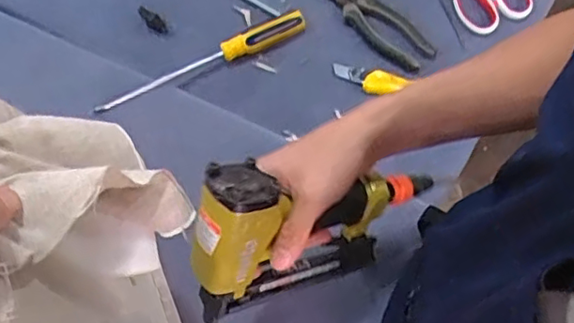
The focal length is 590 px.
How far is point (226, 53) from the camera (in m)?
0.750
